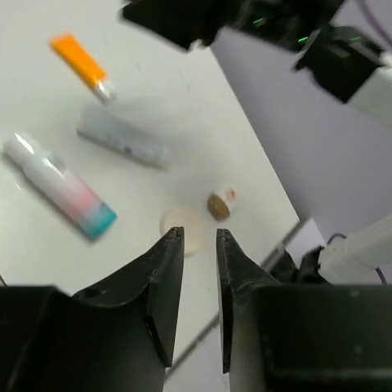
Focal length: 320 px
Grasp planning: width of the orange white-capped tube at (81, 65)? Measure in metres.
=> 0.035 m
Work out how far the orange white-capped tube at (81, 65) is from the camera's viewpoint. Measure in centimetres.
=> 50.4 cm
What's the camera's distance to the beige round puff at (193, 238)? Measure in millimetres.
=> 574 mm
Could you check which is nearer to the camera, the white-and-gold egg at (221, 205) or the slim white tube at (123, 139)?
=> the slim white tube
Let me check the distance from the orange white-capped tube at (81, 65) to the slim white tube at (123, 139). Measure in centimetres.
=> 14.1 cm
